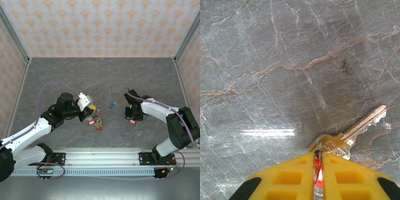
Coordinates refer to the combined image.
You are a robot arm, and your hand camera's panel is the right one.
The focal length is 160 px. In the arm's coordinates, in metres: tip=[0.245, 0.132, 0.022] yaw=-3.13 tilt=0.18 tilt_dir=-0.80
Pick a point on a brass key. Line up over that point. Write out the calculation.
Brass key: at (352, 132)
Going straight down, the gripper lands at: (320, 152)
Error right in the picture ≈ 0.019 m
Error up in the picture ≈ 0.015 m
Picture right, in the arm's axes = (cos(yaw), sin(yaw)) = (cos(-3.13), sin(-3.13)) = (-1.000, -0.012)
Picture up, in the arm's axes = (-sin(yaw), cos(yaw)) = (0.012, -1.000)
Move = error right × picture right + error up × picture up = 0.019 × (-1.000, -0.012) + 0.015 × (0.012, -1.000) = (-0.019, -0.015) m
Goal = tip + move = (0.245, 0.132) + (-0.019, -0.015) = (0.226, 0.117) m
Length of the move = √((-0.019)² + (-0.015)²) = 0.024 m
Lined up already (within 0.02 m)? 0.024 ≥ 0.02, so no
